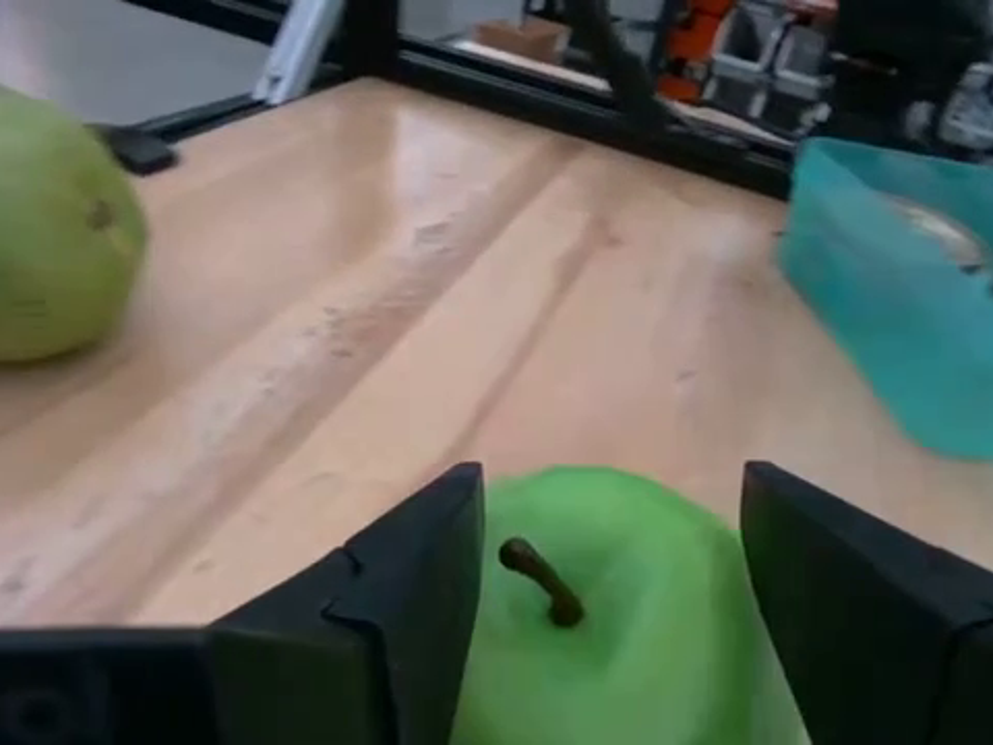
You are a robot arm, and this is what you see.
If a divider were set up midway between the pear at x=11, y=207 and the green apple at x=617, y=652, which compartment would the green apple end up in, from the camera's view: right or left?
right
From the camera's view, if the gripper moved a little rightward, would the space between it and the pear get larger or smaller?
larger
Would the green apple need a longer hook than the pear to pull it in to the camera?
no
Compared with the green apple, does the pear need the focus ring turned more toward minimum focus?
no
